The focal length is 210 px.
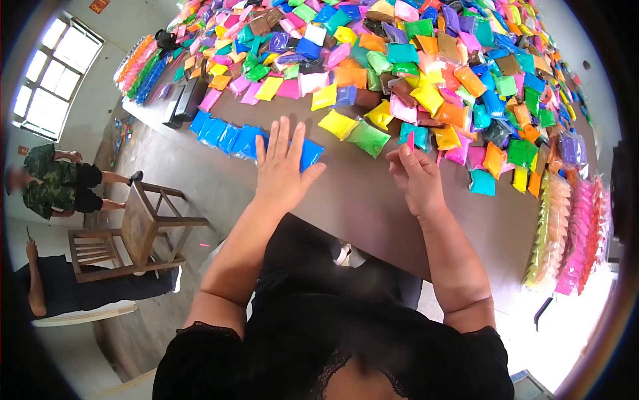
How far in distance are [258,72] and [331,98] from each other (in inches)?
7.94

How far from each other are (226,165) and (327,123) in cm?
88.7

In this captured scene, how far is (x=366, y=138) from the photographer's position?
354mm

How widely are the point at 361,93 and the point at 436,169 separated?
207 mm

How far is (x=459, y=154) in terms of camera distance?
1.028 ft

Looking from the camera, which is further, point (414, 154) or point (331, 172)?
point (331, 172)

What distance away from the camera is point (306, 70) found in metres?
0.386

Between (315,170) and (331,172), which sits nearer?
(315,170)

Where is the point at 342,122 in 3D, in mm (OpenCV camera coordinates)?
(49, -134, 368)

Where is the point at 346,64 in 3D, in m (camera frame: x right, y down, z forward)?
(0.064, -0.273, 0.369)

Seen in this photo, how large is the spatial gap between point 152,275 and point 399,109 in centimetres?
178.0

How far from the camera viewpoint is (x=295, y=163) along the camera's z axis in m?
0.338

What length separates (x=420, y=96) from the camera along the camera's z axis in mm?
298

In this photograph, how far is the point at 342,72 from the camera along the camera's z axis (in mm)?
358

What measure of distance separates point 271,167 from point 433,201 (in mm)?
266

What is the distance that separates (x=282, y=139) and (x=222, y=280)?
0.845ft

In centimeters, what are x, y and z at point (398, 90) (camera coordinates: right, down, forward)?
(14.7, -18.5, 31.5)

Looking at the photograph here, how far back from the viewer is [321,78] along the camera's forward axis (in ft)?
1.259

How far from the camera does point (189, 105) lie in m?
0.437

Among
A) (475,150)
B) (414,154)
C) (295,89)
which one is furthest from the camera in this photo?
(295,89)

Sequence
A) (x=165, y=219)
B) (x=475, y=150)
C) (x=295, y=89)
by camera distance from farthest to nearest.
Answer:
1. (x=165, y=219)
2. (x=295, y=89)
3. (x=475, y=150)

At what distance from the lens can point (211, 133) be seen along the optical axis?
43.7 centimetres

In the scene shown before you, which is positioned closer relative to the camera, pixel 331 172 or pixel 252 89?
pixel 331 172
